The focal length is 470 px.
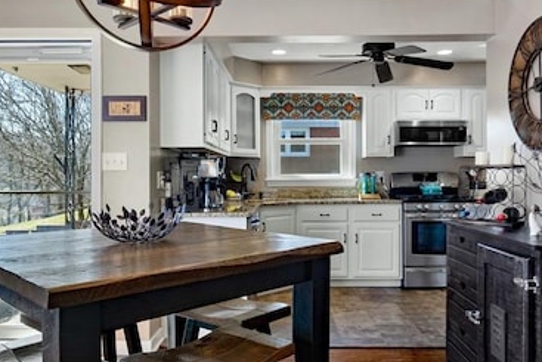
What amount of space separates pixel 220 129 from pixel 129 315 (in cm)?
325

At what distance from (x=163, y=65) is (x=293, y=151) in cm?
240

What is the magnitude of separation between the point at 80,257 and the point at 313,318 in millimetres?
751

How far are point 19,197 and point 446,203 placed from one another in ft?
12.6

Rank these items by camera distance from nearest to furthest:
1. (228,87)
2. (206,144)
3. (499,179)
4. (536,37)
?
(536,37) < (499,179) < (206,144) < (228,87)

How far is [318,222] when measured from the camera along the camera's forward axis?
485 cm

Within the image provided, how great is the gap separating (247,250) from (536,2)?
226cm

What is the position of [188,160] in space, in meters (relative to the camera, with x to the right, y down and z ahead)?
(-0.70, -0.17, 4.00)

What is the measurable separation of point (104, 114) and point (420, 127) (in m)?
3.42

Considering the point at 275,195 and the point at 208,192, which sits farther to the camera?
the point at 275,195

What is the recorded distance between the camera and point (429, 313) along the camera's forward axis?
3887 millimetres

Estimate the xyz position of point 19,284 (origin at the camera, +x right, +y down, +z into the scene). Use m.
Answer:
(-0.57, 0.24, 1.08)

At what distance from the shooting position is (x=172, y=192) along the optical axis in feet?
12.3

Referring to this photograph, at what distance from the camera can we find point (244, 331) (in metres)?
1.57

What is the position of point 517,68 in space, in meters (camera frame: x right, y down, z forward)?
(1.43, -0.65, 2.69)

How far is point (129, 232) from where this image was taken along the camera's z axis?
1591 mm

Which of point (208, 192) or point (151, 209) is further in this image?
point (208, 192)

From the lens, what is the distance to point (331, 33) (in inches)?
123

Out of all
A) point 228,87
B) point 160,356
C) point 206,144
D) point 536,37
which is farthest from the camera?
point 228,87

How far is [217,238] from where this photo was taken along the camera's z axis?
5.62 feet

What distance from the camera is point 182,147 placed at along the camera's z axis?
11.8 ft

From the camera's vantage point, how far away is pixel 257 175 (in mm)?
5542

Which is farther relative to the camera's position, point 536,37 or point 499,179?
point 499,179
